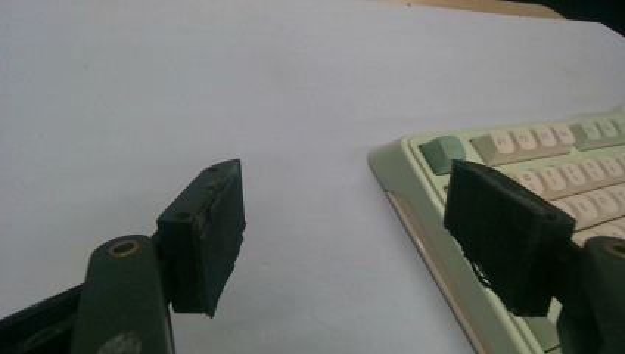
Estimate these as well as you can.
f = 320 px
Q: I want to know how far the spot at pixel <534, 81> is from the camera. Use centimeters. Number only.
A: 33.0
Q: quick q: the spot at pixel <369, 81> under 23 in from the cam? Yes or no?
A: yes
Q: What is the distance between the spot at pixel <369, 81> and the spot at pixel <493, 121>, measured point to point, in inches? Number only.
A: 4.3
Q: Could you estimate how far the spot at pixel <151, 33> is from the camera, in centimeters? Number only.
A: 23.1
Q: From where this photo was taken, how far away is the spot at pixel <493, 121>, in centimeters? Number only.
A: 26.3
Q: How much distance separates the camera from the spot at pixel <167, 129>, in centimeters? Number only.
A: 17.8
